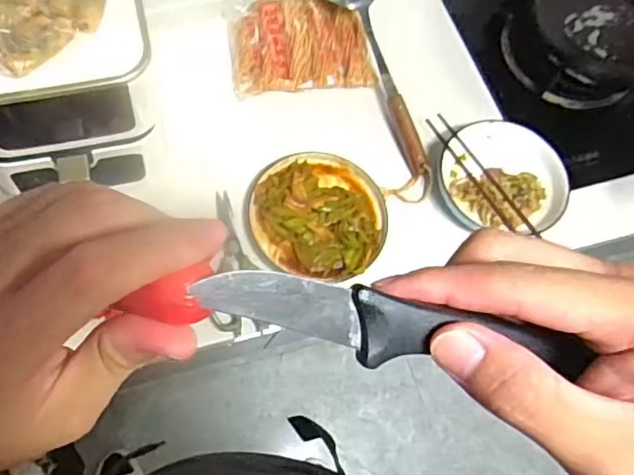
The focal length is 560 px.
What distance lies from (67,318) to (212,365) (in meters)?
1.38

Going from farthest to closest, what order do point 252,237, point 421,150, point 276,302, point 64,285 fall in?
point 421,150
point 252,237
point 276,302
point 64,285

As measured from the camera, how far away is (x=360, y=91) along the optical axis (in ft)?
3.06

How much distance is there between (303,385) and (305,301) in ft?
4.58

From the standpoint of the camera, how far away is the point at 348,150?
892 millimetres

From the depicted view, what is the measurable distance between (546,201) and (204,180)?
0.52 metres

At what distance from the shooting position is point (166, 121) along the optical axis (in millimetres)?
810

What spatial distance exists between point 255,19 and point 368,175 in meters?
0.33

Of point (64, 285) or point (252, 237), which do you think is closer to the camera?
point (64, 285)

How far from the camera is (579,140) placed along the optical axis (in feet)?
3.51

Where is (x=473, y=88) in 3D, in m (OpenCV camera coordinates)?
(0.265, -0.261, 1.032)

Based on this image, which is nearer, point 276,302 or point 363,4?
point 276,302

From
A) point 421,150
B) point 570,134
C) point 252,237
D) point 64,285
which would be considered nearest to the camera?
point 64,285

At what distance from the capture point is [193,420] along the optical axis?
1.46 meters

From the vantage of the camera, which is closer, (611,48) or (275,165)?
(275,165)

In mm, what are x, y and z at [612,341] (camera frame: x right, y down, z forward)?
(93, 33, 201)

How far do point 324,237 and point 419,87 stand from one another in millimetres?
426

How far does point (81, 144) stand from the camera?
64.9cm

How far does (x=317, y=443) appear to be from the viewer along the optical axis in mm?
1499

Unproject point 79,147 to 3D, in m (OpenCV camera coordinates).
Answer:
(-0.291, -0.111, 0.650)

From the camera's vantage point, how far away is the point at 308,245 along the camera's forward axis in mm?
810

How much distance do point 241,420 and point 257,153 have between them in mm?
871

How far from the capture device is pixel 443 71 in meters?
1.06
